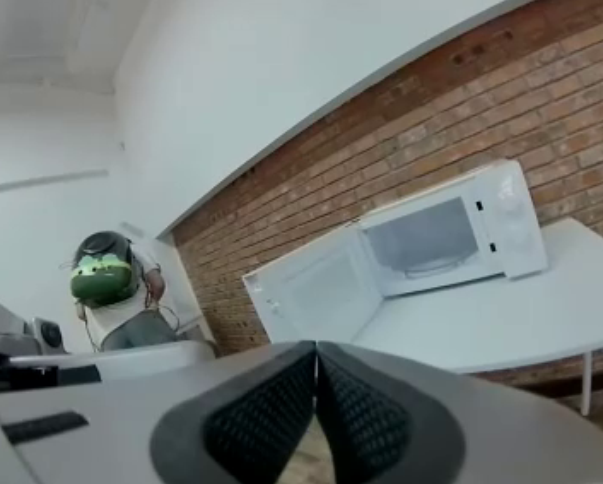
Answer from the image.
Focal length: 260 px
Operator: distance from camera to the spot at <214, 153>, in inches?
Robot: 52.3 in
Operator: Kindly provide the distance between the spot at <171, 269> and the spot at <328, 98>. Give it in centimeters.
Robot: 201.0 cm
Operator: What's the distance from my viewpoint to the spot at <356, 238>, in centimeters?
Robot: 70.5 cm
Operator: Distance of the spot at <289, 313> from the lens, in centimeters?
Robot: 49.8 cm
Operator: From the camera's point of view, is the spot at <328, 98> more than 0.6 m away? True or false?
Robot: true
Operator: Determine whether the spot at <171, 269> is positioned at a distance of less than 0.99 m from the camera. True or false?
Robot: false
